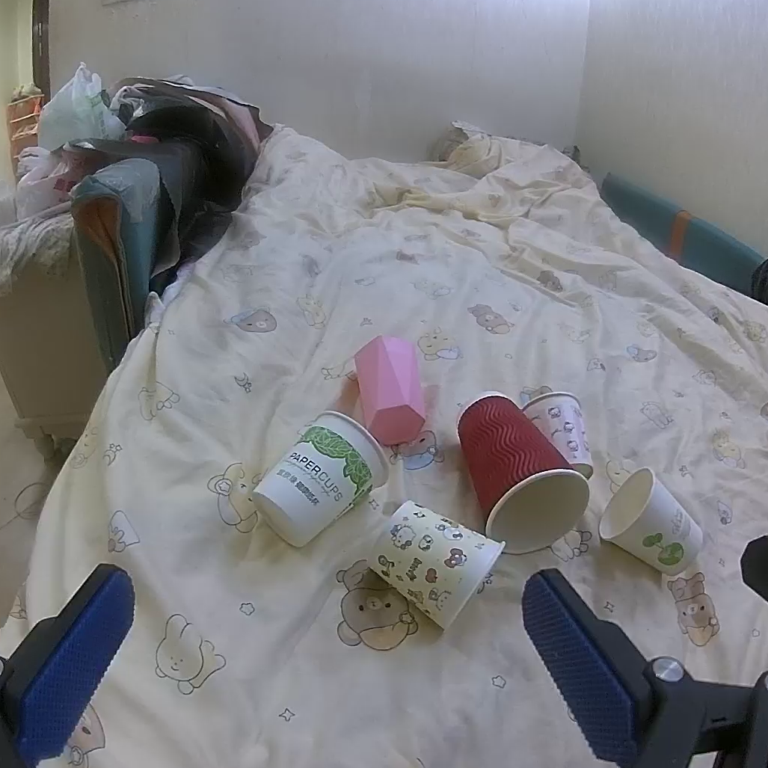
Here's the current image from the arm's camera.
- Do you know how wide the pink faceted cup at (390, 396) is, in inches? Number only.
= 2.3
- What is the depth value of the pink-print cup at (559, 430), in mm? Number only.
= 372
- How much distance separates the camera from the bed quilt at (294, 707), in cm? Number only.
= 23.3
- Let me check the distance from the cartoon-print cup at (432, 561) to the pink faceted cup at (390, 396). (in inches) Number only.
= 6.9
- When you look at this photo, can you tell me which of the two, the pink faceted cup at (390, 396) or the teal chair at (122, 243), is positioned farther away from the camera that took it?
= teal chair
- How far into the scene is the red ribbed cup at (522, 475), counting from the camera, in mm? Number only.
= 301
